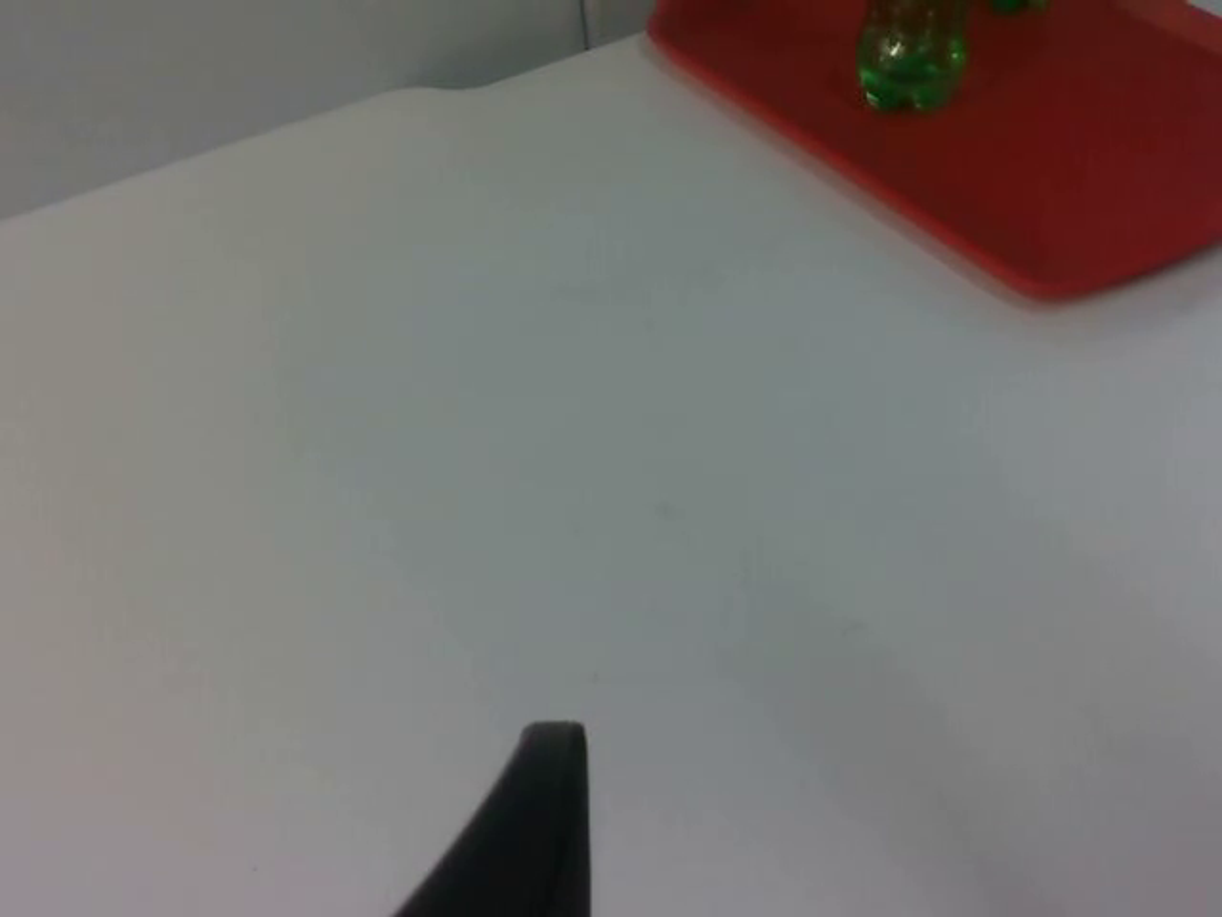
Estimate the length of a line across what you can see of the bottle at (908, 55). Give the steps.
Real size ≈ 5.9 cm
Opposite edges: (858, 55), (965, 55)
Size in pixels = 965 − 858 = 107 px
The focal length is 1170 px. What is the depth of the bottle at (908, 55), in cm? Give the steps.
Depth = focal length × real size / size in pixels = 1170 × 5.9 / 107 = 64.5 cm
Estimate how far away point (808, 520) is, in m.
0.493
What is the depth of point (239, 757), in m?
0.441
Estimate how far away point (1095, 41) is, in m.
0.708
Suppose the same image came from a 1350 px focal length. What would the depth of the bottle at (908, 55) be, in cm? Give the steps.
Depth = focal length × real size / size in pixels = 1350 × 5.9 / 107 = 74.4 cm
